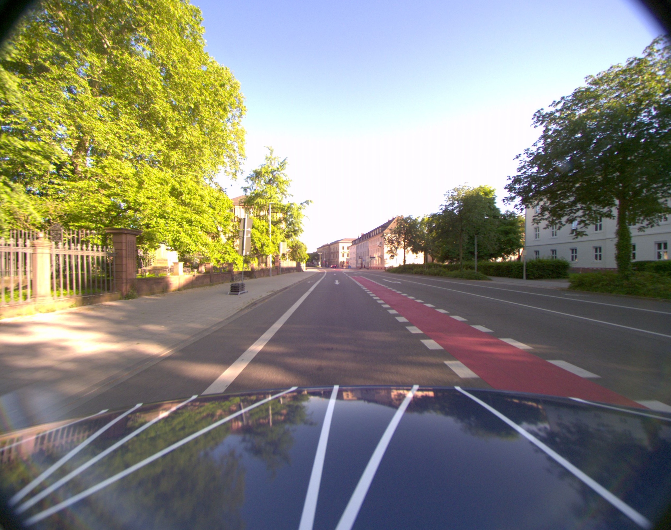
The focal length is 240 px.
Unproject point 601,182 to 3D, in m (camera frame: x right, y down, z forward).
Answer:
(14.04, -4.54, 12.50)

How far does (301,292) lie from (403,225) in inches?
1244

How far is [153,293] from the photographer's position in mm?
10456

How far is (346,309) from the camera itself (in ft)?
27.9

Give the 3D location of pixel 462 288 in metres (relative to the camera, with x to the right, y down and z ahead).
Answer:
(7.96, 1.31, 14.88)

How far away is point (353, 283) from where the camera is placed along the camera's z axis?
18939 millimetres

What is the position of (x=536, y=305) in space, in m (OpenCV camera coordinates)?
(7.43, 1.41, 8.76)

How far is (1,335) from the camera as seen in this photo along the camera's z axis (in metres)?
5.09

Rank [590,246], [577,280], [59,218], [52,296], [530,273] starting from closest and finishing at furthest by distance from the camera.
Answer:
[52,296] → [59,218] → [577,280] → [530,273] → [590,246]

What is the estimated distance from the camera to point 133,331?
19.0ft

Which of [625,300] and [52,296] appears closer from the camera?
[52,296]

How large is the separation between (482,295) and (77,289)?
626 inches

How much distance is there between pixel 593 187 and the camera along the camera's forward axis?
1108 cm

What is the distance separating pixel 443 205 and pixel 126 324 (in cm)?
2577

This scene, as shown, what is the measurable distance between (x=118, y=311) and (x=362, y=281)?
15979 mm

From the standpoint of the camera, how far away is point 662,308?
849cm

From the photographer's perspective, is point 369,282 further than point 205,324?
Yes

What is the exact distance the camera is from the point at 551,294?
12229 millimetres

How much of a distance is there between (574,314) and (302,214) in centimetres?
3258

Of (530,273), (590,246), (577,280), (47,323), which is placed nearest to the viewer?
(47,323)

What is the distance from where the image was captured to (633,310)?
26.4 feet

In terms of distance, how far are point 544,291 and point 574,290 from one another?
125cm
